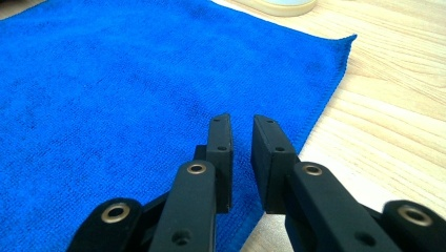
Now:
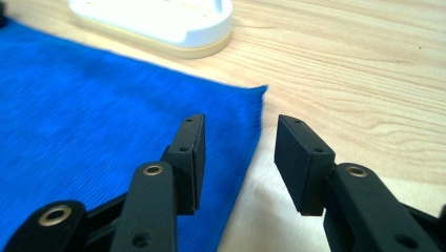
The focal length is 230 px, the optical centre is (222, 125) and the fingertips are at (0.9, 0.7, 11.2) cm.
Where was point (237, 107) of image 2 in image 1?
[323, 53]
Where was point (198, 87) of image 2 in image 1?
[288, 36]
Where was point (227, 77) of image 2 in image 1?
[313, 31]
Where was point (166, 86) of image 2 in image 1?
[260, 32]
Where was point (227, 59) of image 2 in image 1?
[312, 20]
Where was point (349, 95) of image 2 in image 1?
[425, 60]
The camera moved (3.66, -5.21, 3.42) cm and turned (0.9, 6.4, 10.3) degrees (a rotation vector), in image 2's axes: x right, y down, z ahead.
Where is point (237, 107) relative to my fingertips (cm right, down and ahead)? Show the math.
In image 1: (323, 53)
Lens distortion: small
Without the rotation = (323, 53) rotated by (-0.9, -6.4, -10.3) degrees = (280, 46)
Shift in y = 46 - 107 = -61 px
Pixels from centre = 46 - 125 = -79 px
Depth = (focal length × move down - pixels from centre × move ahead) / shift = (230 × (-5.21) - (-79) × 3.42) / (-61) = (-1198.3 - (-270.18)) / (-61) = -928.12 / (-61) = 15.2 cm
Right of the camera = (x - centre x) × depth / focal length = (237 - 222) × 15.2 / 230 = 1.0 cm
Down from the camera = (y - centre y) × depth / focal length = (107 - 125) × 15.2 / 230 = -1.2 cm
From the fingertips = (right, down, depth) - fingertips = (1.0, -1.2, 15.2) - (0.9, 0.7, 11.2) = (0.1, -1.9, 4.0) cm
Between the fingers? no
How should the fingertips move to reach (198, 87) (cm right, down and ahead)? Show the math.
In image 1: (288, 36)
Lens distortion: small
Without the rotation = (288, 36) rotated by (-0.9, -6.4, -10.3) degrees = (245, 34)
Shift in y = 34 - 87 = -53 px
Pixels from centre = 34 - 125 = -91 px
Depth = (focal length × move down - pixels from centre × move ahead) / shift = (230 × (-5.21) - (-91) × 3.42) / (-53) = (-1198.3 - (-311.22)) / (-53) = -887.08 / (-53) = 16.7 cm
Right of the camera = (x - centre x) × depth / focal length = (198 - 222) × 16.7 / 230 = -1.7 cm
Down from the camera = (y - centre y) × depth / focal length = (87 - 125) × 16.7 / 230 = -2.8 cm
From the fingertips = (right, down, depth) - fingertips = (-1.7, -2.8, 16.7) - (0.9, 0.7, 11.2) = (-2.6, -3.5, 5.5) cm
Between the fingers? no
